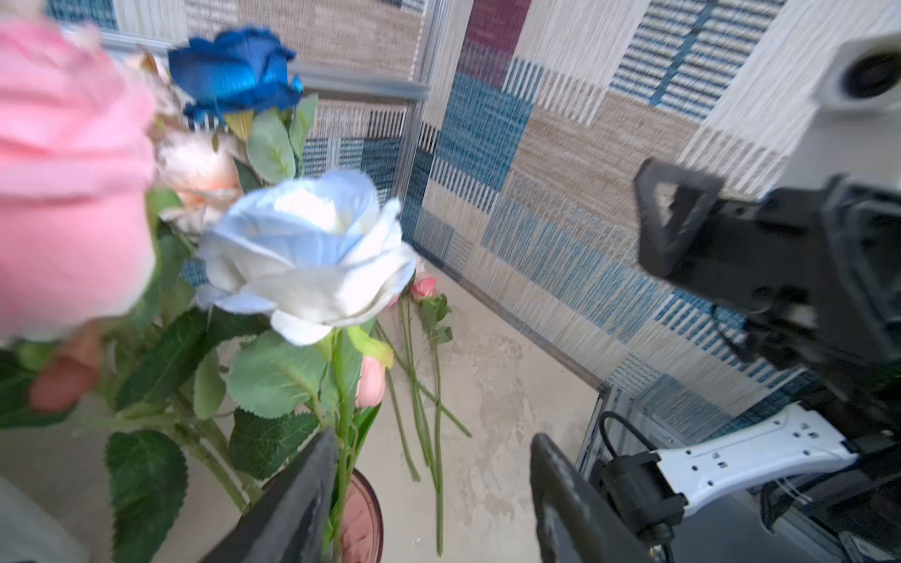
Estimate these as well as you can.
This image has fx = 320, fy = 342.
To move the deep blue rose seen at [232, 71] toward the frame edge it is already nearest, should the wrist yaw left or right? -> Right.
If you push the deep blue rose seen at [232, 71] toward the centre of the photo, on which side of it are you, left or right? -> Left.
